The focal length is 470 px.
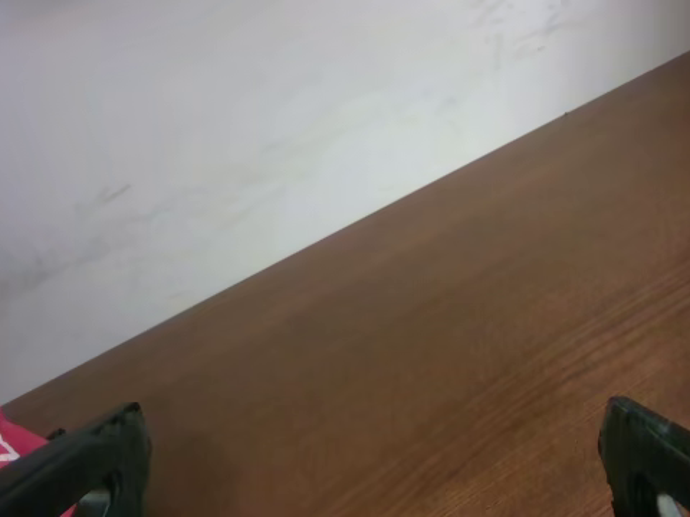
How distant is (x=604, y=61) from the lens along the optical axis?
715mm

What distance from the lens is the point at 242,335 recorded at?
516 mm

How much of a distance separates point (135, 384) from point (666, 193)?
1.909 ft

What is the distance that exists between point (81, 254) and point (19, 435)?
267mm

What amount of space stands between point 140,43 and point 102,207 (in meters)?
0.186

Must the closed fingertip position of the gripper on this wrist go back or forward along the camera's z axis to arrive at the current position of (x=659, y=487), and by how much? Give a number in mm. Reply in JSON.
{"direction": "back", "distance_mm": 21}

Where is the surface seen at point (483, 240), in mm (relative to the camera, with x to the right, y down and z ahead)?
(150, -20, 496)

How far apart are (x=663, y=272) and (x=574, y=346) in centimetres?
10.6

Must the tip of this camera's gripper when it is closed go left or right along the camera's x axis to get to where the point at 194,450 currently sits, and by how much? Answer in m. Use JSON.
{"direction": "left", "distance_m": 0.127}

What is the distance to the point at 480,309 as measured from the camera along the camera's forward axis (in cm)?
40.1

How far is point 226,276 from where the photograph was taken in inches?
24.76

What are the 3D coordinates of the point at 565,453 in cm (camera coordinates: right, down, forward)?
(12.8, 11.3, 26.0)

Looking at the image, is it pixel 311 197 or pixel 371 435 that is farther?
pixel 311 197

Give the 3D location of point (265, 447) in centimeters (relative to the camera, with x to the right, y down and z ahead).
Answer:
(-6.0, 14.3, 35.8)

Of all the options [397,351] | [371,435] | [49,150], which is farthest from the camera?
[49,150]

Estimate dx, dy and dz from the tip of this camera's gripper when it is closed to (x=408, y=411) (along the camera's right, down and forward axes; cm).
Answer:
(4.1, 7.6, 23.8)

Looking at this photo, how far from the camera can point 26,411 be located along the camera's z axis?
54.8 cm

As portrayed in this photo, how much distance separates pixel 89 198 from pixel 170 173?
0.091 metres

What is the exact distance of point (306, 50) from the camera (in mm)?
569

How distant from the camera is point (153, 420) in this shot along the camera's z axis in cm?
44.2

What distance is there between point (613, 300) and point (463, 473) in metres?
0.182

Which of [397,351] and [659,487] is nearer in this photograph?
[659,487]

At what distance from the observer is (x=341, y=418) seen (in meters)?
0.353

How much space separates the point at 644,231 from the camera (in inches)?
15.84

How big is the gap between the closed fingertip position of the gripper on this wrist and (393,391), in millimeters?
272

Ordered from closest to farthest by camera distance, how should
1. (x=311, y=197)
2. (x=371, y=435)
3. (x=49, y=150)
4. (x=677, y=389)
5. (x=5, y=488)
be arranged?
(x=5, y=488), (x=677, y=389), (x=371, y=435), (x=49, y=150), (x=311, y=197)

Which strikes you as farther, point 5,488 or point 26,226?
point 26,226
